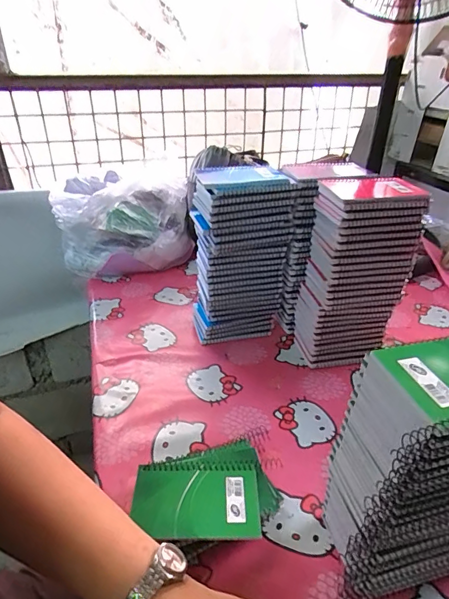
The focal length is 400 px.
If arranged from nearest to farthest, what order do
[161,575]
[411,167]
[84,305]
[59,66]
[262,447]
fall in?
[161,575]
[262,447]
[84,305]
[411,167]
[59,66]

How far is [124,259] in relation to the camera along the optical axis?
0.888 meters

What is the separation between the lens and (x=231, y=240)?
616 mm

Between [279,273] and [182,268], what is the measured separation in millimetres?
323

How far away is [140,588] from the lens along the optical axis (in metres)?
0.292

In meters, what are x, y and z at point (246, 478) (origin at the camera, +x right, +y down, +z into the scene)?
(0.024, 0.198, 0.444)

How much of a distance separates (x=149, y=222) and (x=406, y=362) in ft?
2.273

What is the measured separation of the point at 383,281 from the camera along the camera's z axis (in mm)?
607

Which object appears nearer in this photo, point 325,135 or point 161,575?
point 161,575

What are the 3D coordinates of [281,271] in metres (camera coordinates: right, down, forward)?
(0.098, -0.047, 0.684)

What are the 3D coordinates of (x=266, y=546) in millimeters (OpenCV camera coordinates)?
(44, 261, 421)

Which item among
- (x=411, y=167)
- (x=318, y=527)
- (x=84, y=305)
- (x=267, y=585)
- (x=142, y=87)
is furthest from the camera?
(x=411, y=167)

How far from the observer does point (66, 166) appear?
0.963 metres

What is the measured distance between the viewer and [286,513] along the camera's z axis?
450mm

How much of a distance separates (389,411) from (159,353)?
44.9 cm

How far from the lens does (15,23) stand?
1445mm

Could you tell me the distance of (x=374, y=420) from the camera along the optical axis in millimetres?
334

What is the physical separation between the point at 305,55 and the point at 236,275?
1644 mm

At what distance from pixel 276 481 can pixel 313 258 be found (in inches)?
13.31

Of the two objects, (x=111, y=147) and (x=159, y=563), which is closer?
(x=159, y=563)

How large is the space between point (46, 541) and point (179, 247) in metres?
0.689

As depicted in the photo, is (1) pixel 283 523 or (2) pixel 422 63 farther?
(2) pixel 422 63

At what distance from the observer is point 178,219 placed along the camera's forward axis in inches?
36.48
